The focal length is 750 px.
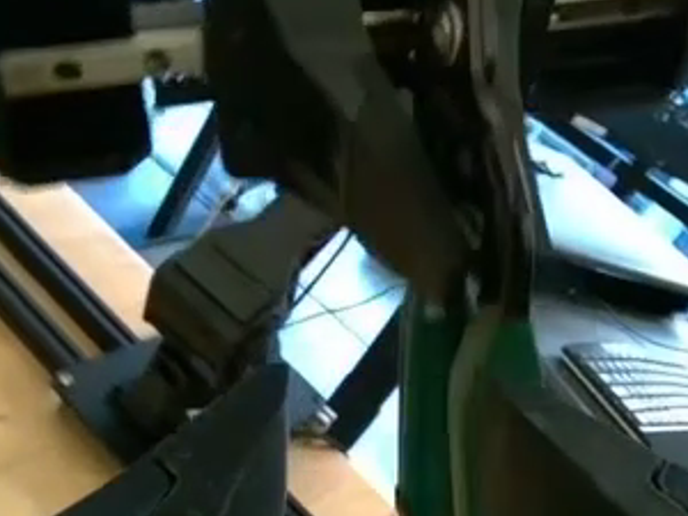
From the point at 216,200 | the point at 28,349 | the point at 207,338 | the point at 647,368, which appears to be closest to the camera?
the point at 207,338

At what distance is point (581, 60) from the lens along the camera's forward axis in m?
0.21

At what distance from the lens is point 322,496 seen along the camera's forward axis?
579 mm

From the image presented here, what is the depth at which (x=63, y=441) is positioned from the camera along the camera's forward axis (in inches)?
19.34

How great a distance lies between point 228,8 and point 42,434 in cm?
41.5

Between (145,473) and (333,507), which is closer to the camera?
(145,473)

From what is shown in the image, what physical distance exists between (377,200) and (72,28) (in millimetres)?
78

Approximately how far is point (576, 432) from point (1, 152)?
14.5cm

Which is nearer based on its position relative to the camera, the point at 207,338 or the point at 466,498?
the point at 466,498

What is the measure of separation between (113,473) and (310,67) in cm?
42.0

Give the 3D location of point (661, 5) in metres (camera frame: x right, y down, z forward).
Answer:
(0.081, -0.064, 0.193)

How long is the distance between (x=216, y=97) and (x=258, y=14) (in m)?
0.02

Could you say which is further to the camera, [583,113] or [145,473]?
[583,113]

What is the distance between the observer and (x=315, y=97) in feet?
0.48

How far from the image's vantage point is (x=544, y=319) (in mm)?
943

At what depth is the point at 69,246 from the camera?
2.144 ft

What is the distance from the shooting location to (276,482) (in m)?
0.09

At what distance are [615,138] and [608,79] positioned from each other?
88.9cm

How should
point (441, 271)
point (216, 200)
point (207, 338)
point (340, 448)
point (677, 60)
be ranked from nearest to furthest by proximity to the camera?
point (441, 271) → point (677, 60) → point (207, 338) → point (340, 448) → point (216, 200)

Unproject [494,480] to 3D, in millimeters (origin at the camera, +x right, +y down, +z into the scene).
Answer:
(19, 28, 95)

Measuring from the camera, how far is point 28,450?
0.47 m

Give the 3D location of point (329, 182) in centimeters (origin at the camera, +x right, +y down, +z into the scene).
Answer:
(-0.3, -1.6, 15.7)

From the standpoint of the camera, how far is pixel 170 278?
0.45 m
